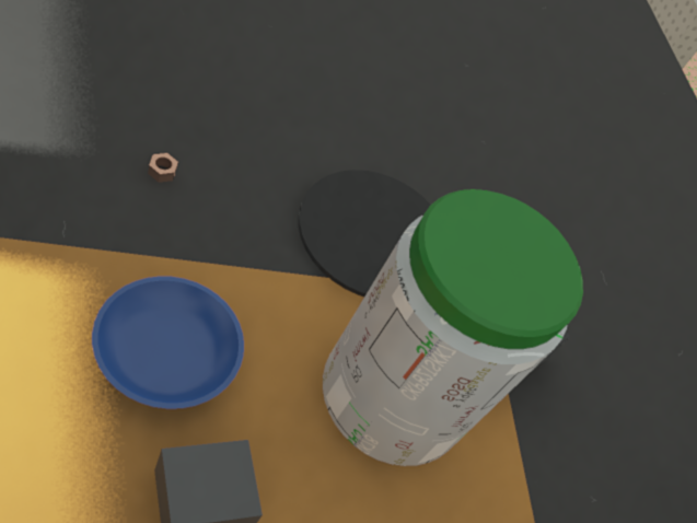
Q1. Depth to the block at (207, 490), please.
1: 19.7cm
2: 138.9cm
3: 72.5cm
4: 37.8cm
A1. 4

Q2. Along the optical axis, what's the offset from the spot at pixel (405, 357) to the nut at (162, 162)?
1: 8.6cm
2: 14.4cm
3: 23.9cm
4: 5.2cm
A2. 2

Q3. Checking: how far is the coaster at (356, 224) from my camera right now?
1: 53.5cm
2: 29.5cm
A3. 1

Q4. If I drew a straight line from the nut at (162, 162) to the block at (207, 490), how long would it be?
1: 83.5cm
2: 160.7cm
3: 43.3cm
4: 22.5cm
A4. 4

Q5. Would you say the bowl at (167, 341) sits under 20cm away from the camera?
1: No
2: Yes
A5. 1

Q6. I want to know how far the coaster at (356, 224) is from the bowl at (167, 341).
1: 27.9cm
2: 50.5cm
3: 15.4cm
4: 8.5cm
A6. 3

